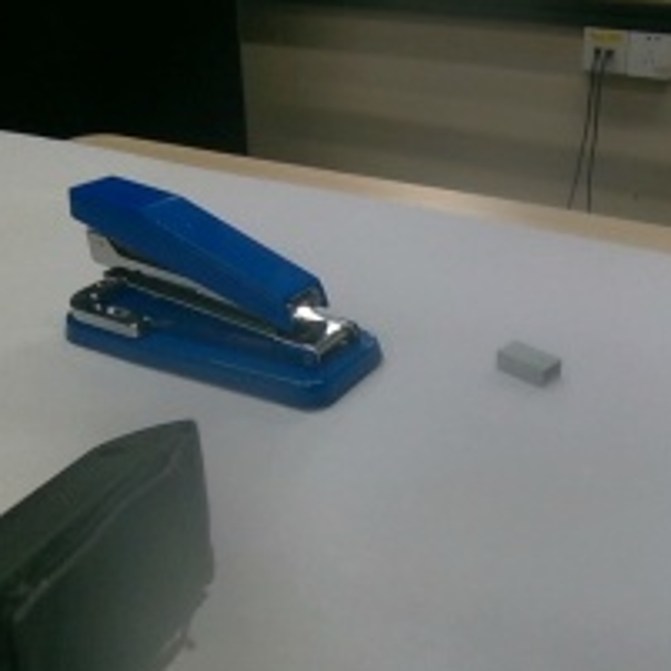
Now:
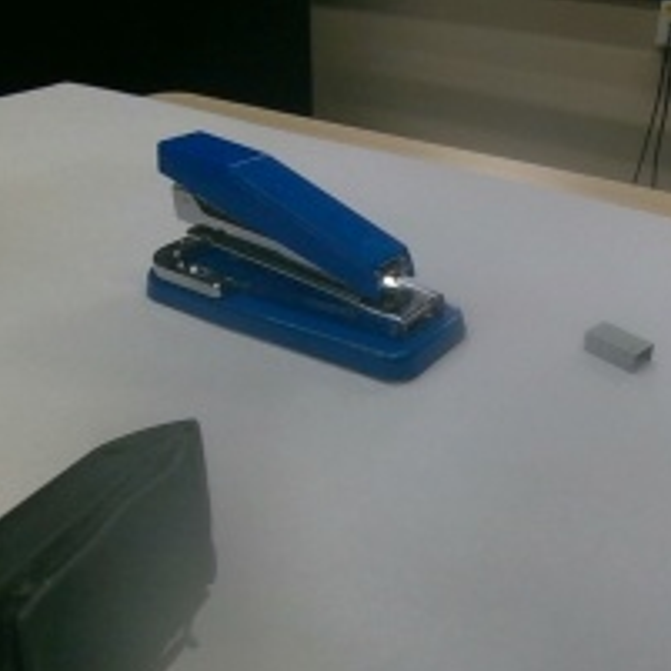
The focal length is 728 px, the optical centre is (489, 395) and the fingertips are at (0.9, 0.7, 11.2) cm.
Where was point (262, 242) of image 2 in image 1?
[178, 281]
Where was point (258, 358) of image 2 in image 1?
[178, 394]
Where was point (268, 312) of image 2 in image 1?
[187, 349]
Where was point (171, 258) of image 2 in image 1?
[89, 301]
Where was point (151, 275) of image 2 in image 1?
[70, 319]
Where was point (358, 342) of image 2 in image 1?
[275, 373]
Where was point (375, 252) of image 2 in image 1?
[286, 285]
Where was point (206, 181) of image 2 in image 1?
[120, 225]
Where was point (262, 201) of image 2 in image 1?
[174, 242]
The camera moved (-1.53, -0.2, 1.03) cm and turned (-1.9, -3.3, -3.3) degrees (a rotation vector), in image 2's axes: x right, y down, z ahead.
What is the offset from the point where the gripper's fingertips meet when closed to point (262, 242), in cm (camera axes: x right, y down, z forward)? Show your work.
Same point in image 1: (178, 281)
Lens distortion: small
Without the rotation = (178, 281) rotated by (1.9, 3.3, 3.3) degrees = (232, 243)
Disparity in x = 232 - 262 = -30 px
Pixels from centre = 232 - 489 = -257 px
Depth = (focal length × move right - pixels from centre × move ahead) / disparity = (728 × (-1.53) - (-257) × 1.03) / (-30) = (-1113.84 - (-264.71)) / (-30) = -849.13 / (-30) = 28.3 cm
Right of the camera = (x - centre x) × depth / focal length = (262 - 489) × 28.3 / 728 = -8.8 cm
Down from the camera = (y - centre y) × depth / focal length = (242 - 395) × 28.3 / 728 = -5.9 cm
From the fingertips = (right, down, depth) - fingertips = (-8.8, -5.9, 28.3) - (0.9, 0.7, 11.2) = (-9.7, -6.6, 17.1) cm
Would closing now pinch that exact spot? no
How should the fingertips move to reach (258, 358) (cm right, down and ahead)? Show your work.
Same point in image 1: (178, 394)
Lens distortion: small
Without the rotation = (178, 394) rotated by (1.9, 3.3, 3.3) degrees = (227, 354)
Disparity in x = 227 - 258 = -31 px
Pixels from centre = 227 - 489 = -262 px
Depth = (focal length × move right - pixels from centre × move ahead) / disparity = (728 × (-1.53) - (-262) × 1.03) / (-31) = (-1113.84 - (-269.86)) / (-31) = -843.98 / (-31) = 27.2 cm
Right of the camera = (x - centre x) × depth / focal length = (258 - 489) × 27.2 / 728 = -8.6 cm
Down from the camera = (y - centre y) × depth / focal length = (358 - 395) × 27.2 / 728 = -1.4 cm
From the fingertips = (right, down, depth) - fingertips = (-8.6, -1.4, 27.2) - (0.9, 0.7, 11.2) = (-9.5, -2.1, 16.0) cm
Would closing now pinch that exact spot? no
